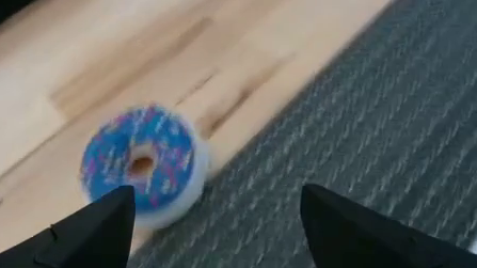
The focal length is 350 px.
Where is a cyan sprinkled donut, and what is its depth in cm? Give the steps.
Position in the image: (149, 135)
Opposite edges: (94, 136), (200, 192)
Span in pixels = sqrt((200 - 94)^2 + (192 - 136)^2) = 120 px
True span: about 4.7 cm
Distance from the camera = focal length * true span / span in pixels = 350 * 4.7 / 120 = 13.7 cm
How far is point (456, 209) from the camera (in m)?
0.116
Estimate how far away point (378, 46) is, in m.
0.152
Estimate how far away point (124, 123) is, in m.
0.137
